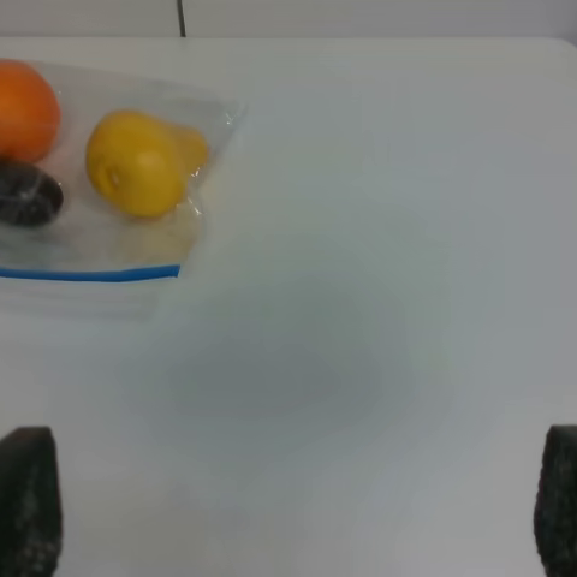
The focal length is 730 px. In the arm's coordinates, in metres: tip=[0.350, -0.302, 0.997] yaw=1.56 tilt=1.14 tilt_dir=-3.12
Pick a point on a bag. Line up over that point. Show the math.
Bag: pixel (47, 216)
Going straight down, the gripper lands: below the image
Error right in the image ≈ -0.165 m
Error up in the image ≈ 0.336 m
Image right, in the arm's axes = (cos(yaw), sin(yaw)) = (cos(1.56), sin(1.56)) = (0.011, 1.000)
Image up, in the arm's axes = (-sin(yaw), cos(yaw)) = (-1.000, 0.011)
Move = error right · image right + error up · image up = -0.165 · (0.011, 1.000) + 0.336 · (-1.000, 0.011) = (-0.338, -0.161) m
Target = tip + move = (0.350, -0.302) + (-0.338, -0.161) = (0.012, -0.463) m
Distance to move = √((-0.338)² + (-0.161)²) = 0.374 m
Lined up already (within 0.02 m)? 0.374 ≥ 0.02, so no
